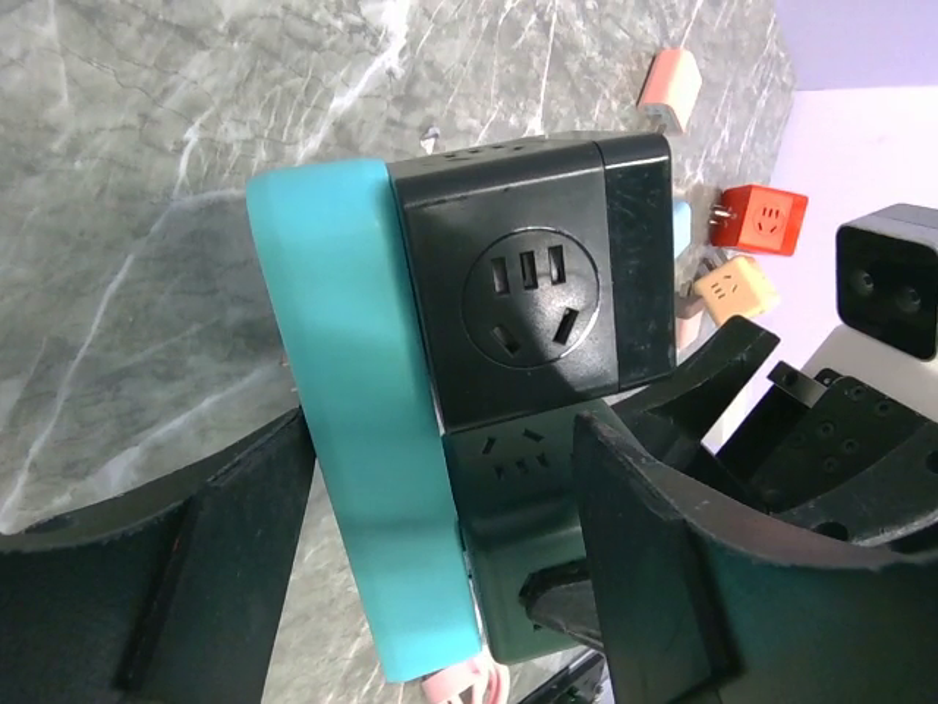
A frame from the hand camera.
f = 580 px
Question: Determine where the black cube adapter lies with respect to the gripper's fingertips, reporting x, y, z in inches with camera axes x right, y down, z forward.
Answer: (0.8, -1.3, -1.0)

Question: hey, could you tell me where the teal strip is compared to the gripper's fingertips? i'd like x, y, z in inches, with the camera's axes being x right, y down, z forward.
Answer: (-0.8, 0.1, -0.6)

